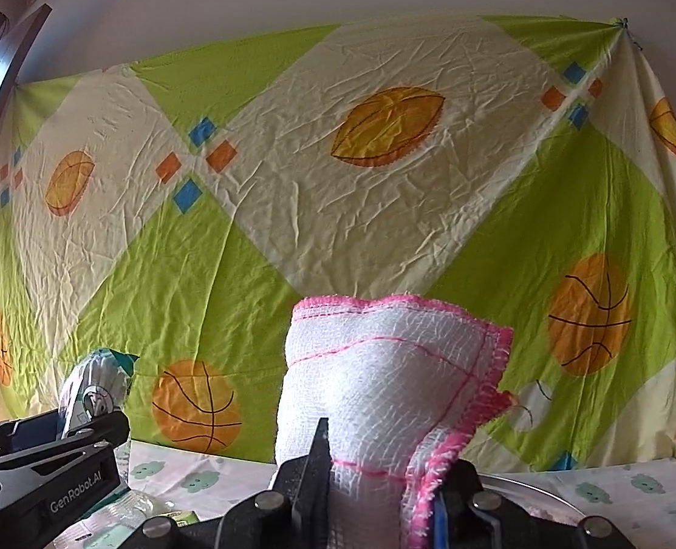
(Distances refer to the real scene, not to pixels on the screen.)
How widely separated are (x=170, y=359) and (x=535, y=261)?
0.513m

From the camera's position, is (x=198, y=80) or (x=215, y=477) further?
(x=198, y=80)

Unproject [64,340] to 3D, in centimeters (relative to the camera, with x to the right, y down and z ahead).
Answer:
(-48.4, 9.0, 51.7)

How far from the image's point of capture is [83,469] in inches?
3.96

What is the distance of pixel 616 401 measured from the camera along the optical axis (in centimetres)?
38.7

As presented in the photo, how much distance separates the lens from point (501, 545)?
0.170ft

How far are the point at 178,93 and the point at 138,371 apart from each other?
440 millimetres

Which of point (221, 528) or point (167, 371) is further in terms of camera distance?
point (167, 371)

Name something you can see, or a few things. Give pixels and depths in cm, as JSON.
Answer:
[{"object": "basin", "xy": [528, 489], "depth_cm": 35.0}]

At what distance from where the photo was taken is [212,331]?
0.470 m

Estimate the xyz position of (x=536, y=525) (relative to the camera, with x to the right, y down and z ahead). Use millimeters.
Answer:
(40, 51, 56)

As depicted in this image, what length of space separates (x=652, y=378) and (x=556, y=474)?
198 mm

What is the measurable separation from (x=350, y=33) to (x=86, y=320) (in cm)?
60.8

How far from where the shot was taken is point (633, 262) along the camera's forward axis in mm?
401

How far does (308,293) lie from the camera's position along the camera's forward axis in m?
0.455

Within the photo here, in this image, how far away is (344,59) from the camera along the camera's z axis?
19.14 inches

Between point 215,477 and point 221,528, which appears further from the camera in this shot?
point 215,477

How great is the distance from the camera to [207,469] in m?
0.444
